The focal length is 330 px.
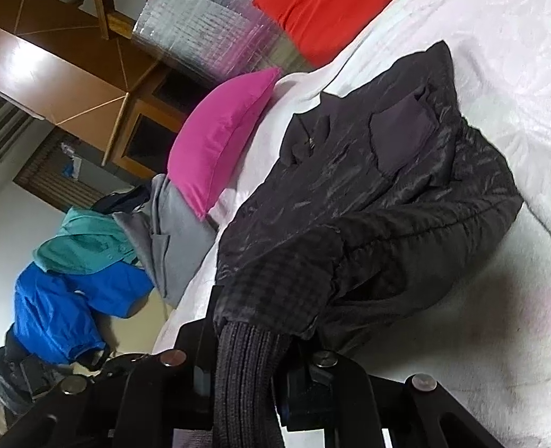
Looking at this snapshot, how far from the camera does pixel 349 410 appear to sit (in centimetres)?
6.4

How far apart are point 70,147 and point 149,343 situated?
3607 mm

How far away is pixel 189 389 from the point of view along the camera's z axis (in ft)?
0.247

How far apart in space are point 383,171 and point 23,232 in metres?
4.323

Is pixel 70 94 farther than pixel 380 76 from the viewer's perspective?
Yes

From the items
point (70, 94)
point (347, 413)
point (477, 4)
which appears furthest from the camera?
point (70, 94)

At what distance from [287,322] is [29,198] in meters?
4.597

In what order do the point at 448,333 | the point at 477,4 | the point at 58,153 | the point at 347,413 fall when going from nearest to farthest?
the point at 347,413
the point at 448,333
the point at 477,4
the point at 58,153

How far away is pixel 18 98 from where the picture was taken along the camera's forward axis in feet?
3.366

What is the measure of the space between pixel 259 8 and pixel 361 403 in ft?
3.599

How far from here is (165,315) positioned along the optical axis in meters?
0.905

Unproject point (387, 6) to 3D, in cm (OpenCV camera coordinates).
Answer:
(26.8, -48.3, 58.6)

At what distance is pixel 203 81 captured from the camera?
117.2cm

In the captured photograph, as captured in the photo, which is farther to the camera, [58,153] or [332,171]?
[58,153]

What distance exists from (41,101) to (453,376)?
1530mm

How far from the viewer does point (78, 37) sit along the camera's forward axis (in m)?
0.957

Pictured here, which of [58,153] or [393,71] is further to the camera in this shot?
[58,153]

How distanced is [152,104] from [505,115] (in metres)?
1.078

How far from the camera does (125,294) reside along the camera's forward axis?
88.2 centimetres

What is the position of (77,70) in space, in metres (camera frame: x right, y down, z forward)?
(-0.707, -0.554, 0.924)

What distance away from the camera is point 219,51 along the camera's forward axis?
104.9cm

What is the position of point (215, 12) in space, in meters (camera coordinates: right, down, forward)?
(-0.188, -0.711, 0.917)

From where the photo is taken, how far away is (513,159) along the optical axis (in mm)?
221
